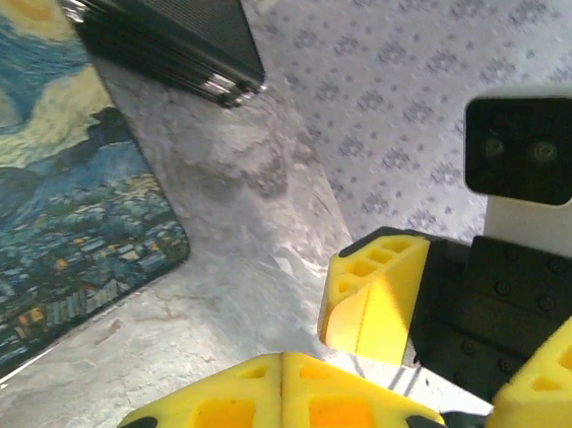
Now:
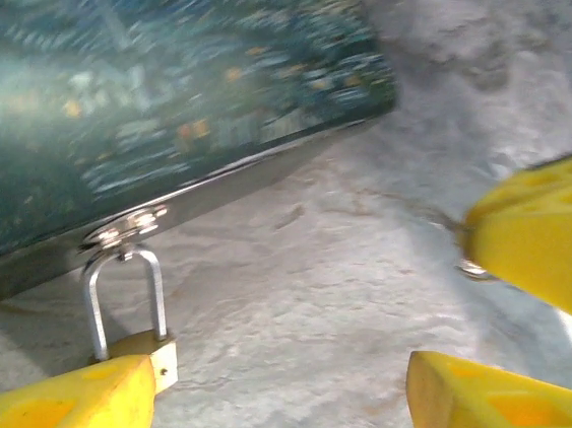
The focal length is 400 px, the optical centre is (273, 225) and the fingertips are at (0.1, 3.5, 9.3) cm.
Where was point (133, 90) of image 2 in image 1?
out of view
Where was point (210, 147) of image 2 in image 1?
[44, 328]
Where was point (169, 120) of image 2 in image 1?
[9, 313]
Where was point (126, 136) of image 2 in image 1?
out of view
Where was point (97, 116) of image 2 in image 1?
out of view
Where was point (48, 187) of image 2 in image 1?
out of view
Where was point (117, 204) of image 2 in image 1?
out of view
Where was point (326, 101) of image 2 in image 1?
[135, 268]
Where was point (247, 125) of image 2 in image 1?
[74, 302]
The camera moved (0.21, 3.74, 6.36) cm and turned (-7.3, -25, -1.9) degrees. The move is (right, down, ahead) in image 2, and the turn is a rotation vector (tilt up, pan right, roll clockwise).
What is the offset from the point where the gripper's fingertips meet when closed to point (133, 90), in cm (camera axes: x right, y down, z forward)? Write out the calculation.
Same point in image 1: out of view, so can't triangulate
Estimated depth ≈ 10.3 cm
Right of the camera = (x − centre x) × depth ÷ focal length = (133 − 273) × 10.3 ÷ 400 = -3.6 cm
Down from the camera = (y − centre y) × depth ÷ focal length = (90 − 225) × 10.3 ÷ 400 = -3.5 cm
Offset = (right, down, depth) − fingertips = (-3.6, -3.5, 10.3) − (0.1, 3.5, 9.3) = (-3.7, -7.0, 1.0) cm
Is that point where the fingertips would close? no
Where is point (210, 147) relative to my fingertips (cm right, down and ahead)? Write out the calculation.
Same point in image 1: (44, 328)
Lens distortion: small
With the camera's turn undone = (44, 328) rotated by (7.3, 25, 1.9) degrees = (240, 261)
Shift in y = 261 − 147 = 114 px
Pixels from centre = 261 − 225 = 36 px
Depth = (focal length × move down − pixels from centre × move ahead) ÷ shift = (400 × 3.74 − 36 × 6.36) ÷ 114 = (1496 − 228.96) ÷ 114 = 1267.04 ÷ 114 = 11.1 cm
Right of the camera = (x − centre x) × depth ÷ focal length = (210 − 273) × 11.1 ÷ 400 = -1.7 cm
Down from the camera = (y − centre y) × depth ÷ focal length = (147 − 225) × 11.1 ÷ 400 = -2.2 cm
Offset = (right, down, depth) − fingertips = (-1.7, -2.2, 11.1) − (0.1, 3.5, 9.3) = (-1.8, -5.7, 1.8) cm
Is that point where the fingertips would close? no
